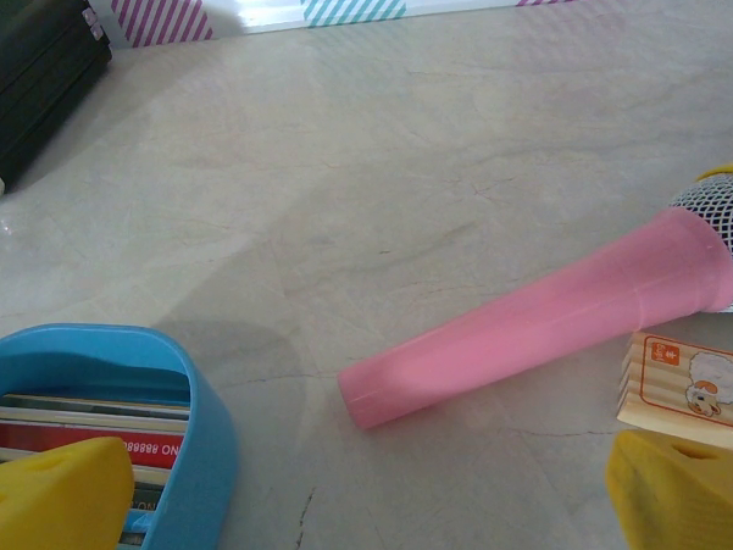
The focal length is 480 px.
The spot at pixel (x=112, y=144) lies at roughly 328 mm from the camera.
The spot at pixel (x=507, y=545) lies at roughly 142 mm from the camera.
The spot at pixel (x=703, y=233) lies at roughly 154 mm from the camera.
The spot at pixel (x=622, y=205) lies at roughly 226 mm from the camera.
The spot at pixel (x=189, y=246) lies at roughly 248 mm from the camera.
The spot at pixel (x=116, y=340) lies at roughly 168 mm from the camera.
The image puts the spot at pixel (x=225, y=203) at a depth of 268 mm.
